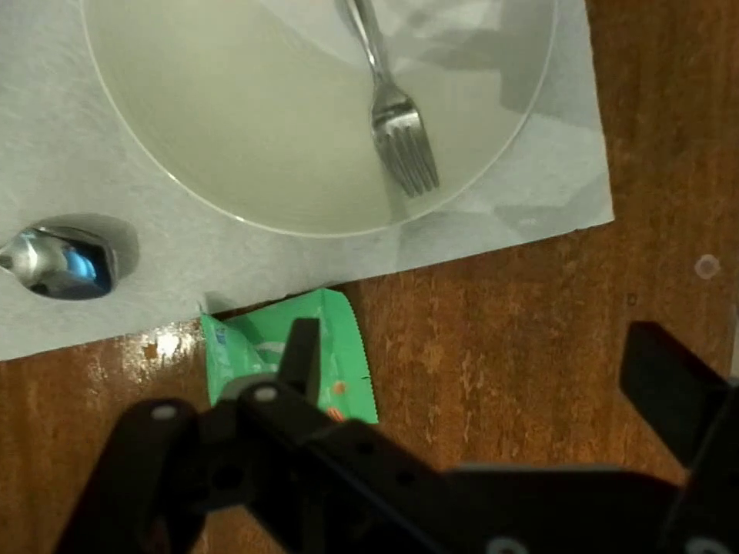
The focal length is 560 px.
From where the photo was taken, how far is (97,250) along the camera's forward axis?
10.62 inches

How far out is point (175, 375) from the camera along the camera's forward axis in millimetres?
314

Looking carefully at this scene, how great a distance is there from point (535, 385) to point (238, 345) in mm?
175

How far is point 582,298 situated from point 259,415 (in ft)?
0.868

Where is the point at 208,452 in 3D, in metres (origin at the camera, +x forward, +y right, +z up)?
(0.110, -0.031, -0.034)

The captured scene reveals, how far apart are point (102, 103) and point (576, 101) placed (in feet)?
0.808

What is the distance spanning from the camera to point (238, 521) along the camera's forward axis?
338 mm

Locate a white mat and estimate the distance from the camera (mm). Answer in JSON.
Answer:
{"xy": [197, 270], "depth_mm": 302}

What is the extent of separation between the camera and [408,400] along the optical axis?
32.9 cm

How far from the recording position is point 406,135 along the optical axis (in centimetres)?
28.7

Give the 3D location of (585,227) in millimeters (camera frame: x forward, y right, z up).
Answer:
(319, 121, 28)

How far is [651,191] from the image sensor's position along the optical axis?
0.322 m

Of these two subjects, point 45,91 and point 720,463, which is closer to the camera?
point 720,463

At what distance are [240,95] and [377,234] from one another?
0.328 feet

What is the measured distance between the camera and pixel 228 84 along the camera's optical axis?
0.929 ft

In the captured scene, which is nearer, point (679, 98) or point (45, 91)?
point (45, 91)

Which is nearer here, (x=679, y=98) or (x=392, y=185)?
(x=392, y=185)

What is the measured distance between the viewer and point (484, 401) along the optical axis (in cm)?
33.4
